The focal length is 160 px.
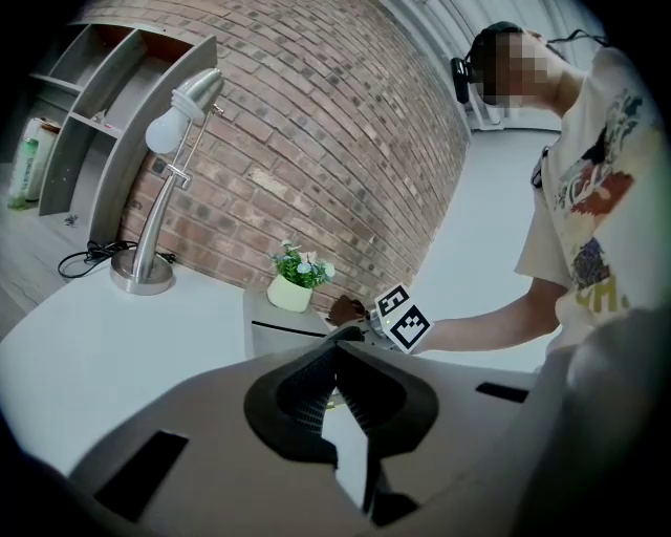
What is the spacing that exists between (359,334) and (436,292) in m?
0.856

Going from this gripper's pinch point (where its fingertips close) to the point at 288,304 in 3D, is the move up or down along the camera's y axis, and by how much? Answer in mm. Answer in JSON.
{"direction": "down", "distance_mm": 54}

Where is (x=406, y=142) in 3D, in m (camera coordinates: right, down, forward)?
(0.358, -0.610, 0.622)

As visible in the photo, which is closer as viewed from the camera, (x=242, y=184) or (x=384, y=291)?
(x=242, y=184)

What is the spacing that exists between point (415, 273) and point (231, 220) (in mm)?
1064

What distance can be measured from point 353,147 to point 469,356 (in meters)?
1.125

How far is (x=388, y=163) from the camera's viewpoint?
614 mm

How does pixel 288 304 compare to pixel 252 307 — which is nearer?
pixel 252 307

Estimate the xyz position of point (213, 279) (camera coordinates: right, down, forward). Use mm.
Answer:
(-376, 42, 430)

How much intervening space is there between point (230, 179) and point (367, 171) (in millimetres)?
499

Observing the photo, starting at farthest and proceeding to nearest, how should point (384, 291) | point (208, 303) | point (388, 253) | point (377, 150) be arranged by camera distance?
point (384, 291), point (388, 253), point (377, 150), point (208, 303)

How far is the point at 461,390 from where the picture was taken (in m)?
0.040

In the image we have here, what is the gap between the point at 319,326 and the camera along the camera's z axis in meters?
0.447

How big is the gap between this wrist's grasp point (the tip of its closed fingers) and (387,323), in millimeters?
120

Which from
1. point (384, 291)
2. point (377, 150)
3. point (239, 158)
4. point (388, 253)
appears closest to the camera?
point (239, 158)

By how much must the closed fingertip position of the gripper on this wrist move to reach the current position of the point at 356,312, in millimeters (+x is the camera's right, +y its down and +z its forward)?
(97, 150, 573)

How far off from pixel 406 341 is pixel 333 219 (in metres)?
0.484

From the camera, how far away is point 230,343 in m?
0.262

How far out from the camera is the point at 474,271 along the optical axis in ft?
2.466

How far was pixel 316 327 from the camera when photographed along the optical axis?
16.92 inches

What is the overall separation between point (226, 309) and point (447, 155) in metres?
1.429

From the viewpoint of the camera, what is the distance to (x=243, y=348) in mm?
272

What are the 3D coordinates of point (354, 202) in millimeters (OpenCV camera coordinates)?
(86, -251, 602)

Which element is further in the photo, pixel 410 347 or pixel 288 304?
pixel 288 304

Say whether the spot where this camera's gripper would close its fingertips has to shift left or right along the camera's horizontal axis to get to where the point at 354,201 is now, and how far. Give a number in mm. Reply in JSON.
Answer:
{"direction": "right", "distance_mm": 78}

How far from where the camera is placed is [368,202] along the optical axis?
2.082ft

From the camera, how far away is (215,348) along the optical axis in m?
0.228
